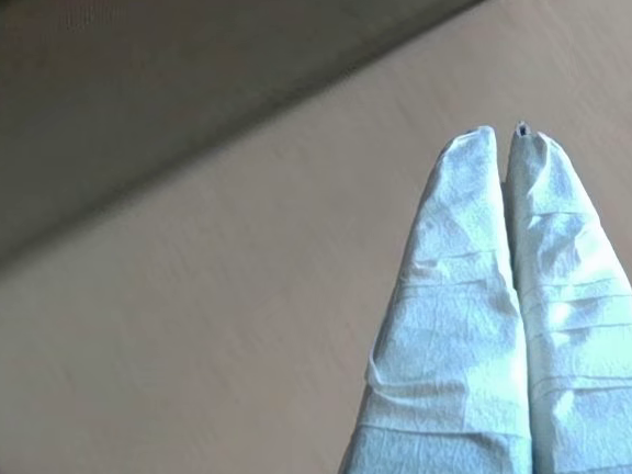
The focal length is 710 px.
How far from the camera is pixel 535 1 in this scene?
0.356 m

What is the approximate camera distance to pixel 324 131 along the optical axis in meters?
0.376

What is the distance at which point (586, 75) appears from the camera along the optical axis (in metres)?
0.354

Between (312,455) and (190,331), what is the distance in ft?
0.299

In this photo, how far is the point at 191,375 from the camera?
1.285ft

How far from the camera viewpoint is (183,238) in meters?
0.389

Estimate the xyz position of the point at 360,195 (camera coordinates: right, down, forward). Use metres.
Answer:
(0.024, -0.022, 0.375)

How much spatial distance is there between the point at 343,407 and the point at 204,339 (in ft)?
0.267

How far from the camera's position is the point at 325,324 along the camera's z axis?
38.0cm

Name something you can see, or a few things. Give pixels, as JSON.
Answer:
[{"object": "door glass", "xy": [164, 17]}]

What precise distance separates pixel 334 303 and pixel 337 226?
4.0 centimetres

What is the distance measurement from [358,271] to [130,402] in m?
0.138

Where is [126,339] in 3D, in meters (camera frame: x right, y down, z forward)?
(-0.097, 0.053, 0.396)

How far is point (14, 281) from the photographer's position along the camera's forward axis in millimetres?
402

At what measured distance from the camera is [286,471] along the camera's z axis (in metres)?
0.386
